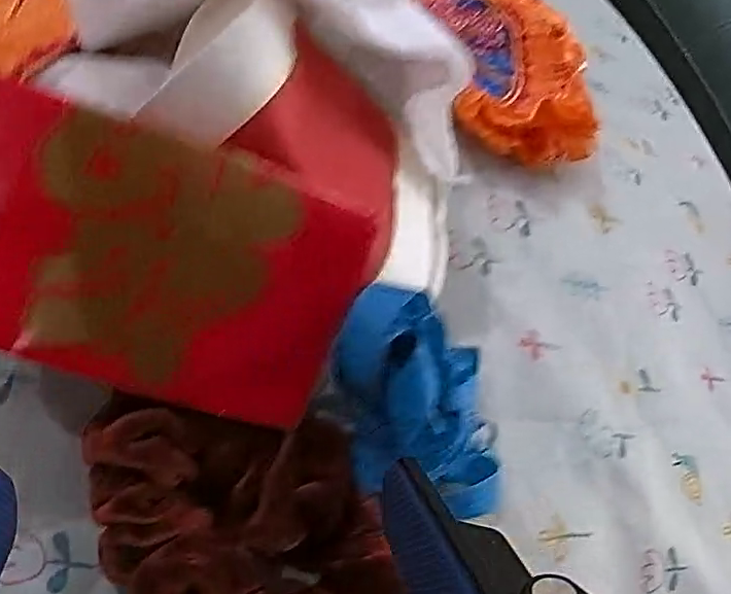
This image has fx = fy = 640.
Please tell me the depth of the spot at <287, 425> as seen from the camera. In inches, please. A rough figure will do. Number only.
6
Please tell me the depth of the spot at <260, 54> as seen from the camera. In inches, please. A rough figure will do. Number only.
5
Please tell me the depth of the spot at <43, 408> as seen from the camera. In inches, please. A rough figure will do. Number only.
6
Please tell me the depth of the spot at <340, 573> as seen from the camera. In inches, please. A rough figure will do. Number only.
5
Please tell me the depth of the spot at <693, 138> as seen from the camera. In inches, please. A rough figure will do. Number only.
13
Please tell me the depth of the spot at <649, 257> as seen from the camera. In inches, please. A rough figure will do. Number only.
10
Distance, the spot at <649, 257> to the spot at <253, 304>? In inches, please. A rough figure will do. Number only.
8
